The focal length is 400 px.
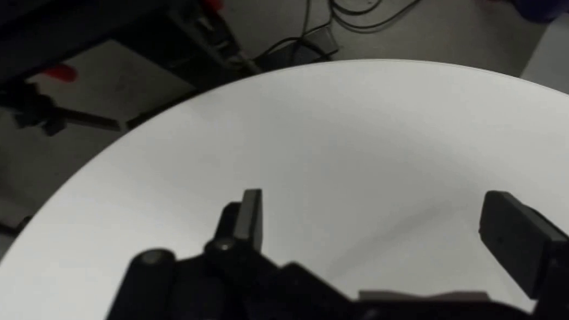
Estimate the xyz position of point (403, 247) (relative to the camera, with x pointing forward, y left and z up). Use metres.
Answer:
(0.379, -0.114, -0.083)

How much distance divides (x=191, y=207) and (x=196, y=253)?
4.6 centimetres

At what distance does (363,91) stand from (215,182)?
6.67 inches

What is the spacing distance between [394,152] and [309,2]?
34.42 inches

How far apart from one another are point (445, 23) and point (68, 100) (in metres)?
1.131

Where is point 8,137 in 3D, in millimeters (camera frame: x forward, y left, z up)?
(1259, 848, 71)

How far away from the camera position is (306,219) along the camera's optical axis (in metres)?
0.389

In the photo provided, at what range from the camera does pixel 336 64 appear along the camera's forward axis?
1.263 feet

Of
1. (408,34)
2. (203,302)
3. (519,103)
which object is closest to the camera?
(203,302)

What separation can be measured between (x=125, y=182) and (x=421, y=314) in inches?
14.68

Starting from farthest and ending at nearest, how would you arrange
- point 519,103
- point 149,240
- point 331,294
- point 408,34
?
point 408,34 > point 149,240 > point 519,103 > point 331,294

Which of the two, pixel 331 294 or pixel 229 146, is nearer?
pixel 331 294

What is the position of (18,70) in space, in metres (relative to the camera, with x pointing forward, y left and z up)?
(0.373, 0.242, 0.082)

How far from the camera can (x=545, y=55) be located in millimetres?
986

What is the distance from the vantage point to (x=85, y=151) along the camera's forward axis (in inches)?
48.43

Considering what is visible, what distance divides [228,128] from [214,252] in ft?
0.963

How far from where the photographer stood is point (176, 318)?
0.104 metres

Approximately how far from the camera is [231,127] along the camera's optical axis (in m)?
0.398

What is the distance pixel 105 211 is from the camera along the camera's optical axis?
16.28 inches

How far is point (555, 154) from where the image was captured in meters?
0.358

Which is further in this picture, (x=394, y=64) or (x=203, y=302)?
(x=394, y=64)

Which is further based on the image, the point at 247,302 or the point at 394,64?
the point at 394,64

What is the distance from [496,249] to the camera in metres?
0.148
